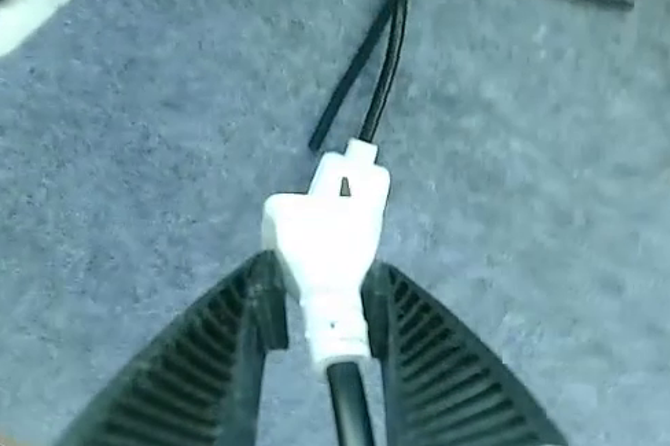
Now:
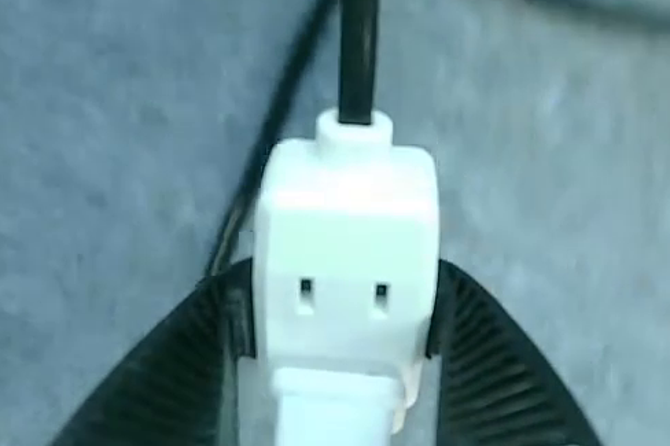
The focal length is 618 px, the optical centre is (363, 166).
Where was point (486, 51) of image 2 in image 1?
[504, 7]
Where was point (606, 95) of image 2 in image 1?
[572, 38]
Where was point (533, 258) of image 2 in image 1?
[526, 137]
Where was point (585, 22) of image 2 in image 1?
out of view
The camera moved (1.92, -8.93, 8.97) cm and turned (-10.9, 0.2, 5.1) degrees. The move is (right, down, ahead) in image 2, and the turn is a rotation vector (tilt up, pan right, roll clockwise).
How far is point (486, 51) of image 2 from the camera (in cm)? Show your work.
Match in image 1: (504, 7)
Lens distortion: small
Without the rotation = (504, 7) rotated by (10.9, -0.2, -5.1) degrees = (491, -139)
Disparity in y = -139 − 51 = -190 px
Pixels from centre = -139 − 166 = -305 px
Depth = (focal length × move down − pixels from centre × move ahead) ÷ disparity = (618 × (-8.93) − (-305) × 8.97) ÷ (-190) = (-5518.74 − (-2735.85)) ÷ (-190) = -2782.89 ÷ (-190) = 14.6 cm
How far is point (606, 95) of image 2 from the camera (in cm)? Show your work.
Match in image 1: (572, 38)
Lens distortion: small
Without the rotation = (572, 38) rotated by (10.9, -0.2, -5.1) degrees = (564, -111)
Disparity in y = -111 − 95 = -206 px
Pixels from centre = -111 − 166 = -277 px
Depth = (focal length × move down − pixels from centre × move ahead) ÷ disparity = (618 × (-8.93) − (-277) × 8.97) ÷ (-206) = (-5518.74 − (-2484.69)) ÷ (-206) = -3034.05 ÷ (-206) = 14.7 cm
